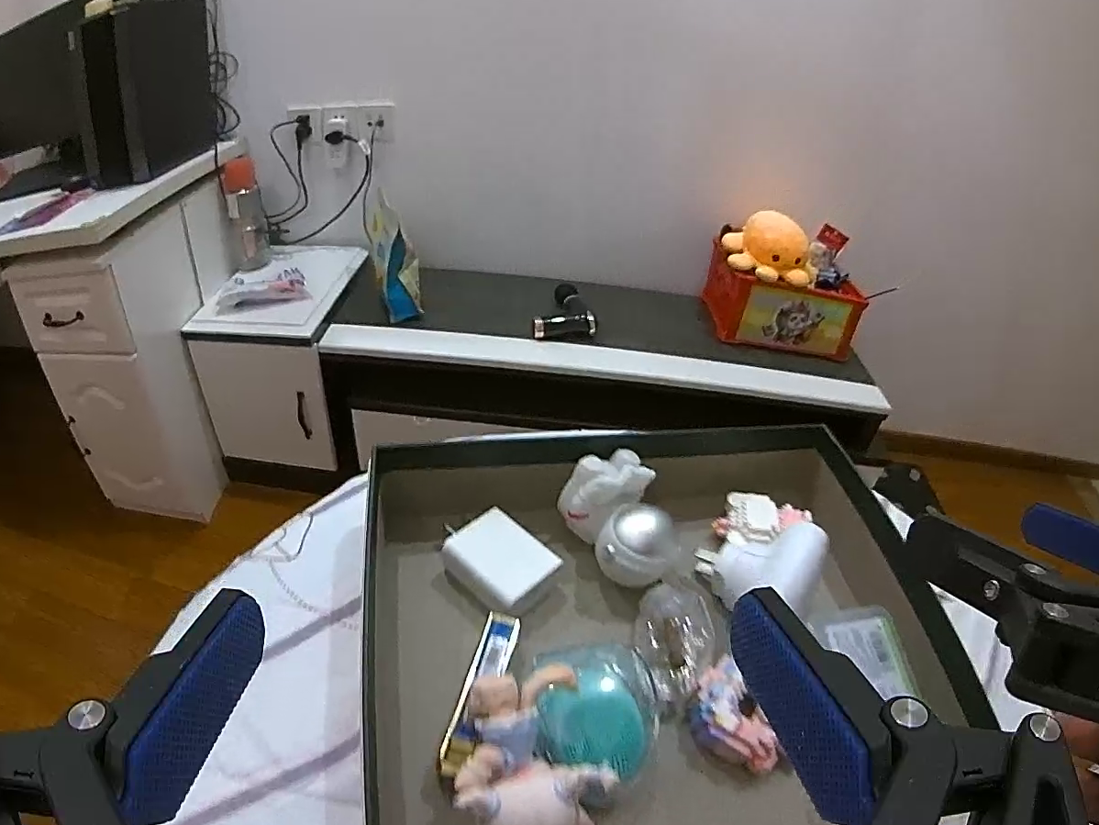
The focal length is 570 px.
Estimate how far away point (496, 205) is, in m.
1.175
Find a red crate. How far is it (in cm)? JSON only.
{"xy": [758, 312], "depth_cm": 104.5}
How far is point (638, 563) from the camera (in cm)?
26.3
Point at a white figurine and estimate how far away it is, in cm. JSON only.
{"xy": [599, 485], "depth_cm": 27.6}
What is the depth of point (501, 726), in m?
0.181
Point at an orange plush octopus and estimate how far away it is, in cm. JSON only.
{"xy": [768, 250], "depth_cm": 97.4}
